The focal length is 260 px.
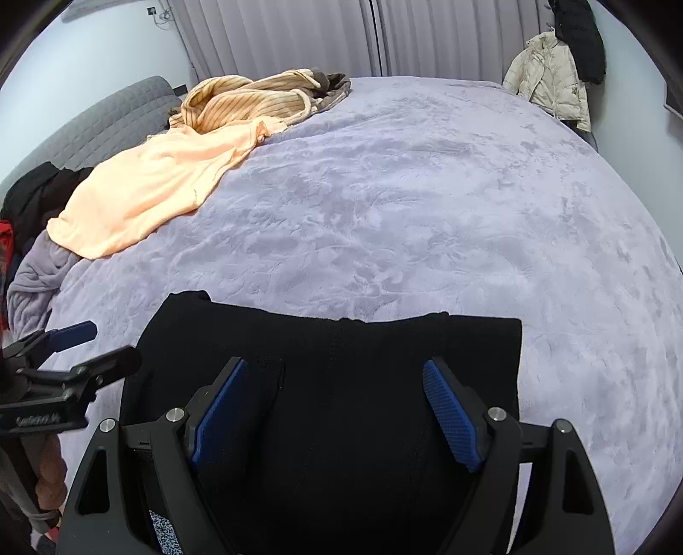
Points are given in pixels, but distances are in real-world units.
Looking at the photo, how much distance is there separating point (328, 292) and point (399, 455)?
0.158m

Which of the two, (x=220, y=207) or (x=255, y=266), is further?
(x=220, y=207)

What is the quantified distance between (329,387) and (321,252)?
0.547ft

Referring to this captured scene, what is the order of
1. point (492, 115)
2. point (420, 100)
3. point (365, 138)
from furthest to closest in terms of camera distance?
point (420, 100), point (492, 115), point (365, 138)

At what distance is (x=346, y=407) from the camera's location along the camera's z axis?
0.113 metres

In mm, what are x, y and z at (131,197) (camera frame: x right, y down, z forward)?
(-475, -219, 447)

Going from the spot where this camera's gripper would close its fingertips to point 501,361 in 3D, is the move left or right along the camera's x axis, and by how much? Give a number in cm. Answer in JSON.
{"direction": "right", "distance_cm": 7.9}

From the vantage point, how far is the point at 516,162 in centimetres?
31.6

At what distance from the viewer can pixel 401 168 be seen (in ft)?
1.080

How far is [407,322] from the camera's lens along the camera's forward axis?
135mm

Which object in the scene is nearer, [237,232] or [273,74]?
[237,232]

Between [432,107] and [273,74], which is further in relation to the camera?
[273,74]

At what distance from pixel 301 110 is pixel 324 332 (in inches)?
30.53

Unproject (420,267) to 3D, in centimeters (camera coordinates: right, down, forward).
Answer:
(7.7, -2.0, 22.5)

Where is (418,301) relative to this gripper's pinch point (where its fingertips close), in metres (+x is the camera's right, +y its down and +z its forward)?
(0.067, -0.028, 0.075)

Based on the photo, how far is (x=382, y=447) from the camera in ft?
0.316

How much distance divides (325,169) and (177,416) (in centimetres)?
36.7

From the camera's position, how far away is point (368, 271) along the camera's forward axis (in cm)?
23.6

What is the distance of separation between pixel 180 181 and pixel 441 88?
944mm

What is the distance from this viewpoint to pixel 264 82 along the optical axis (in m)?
0.611

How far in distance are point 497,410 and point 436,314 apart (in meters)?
0.071

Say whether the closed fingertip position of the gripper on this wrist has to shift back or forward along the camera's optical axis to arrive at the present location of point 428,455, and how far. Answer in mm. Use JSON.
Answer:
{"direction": "back", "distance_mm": 41}

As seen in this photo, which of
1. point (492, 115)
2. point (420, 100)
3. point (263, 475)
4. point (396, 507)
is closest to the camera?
point (396, 507)

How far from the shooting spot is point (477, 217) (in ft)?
0.822

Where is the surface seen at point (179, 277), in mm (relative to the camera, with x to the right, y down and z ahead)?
(-200, -17, 294)

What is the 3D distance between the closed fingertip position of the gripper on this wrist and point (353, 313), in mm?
85

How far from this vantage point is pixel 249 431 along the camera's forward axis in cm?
11.1
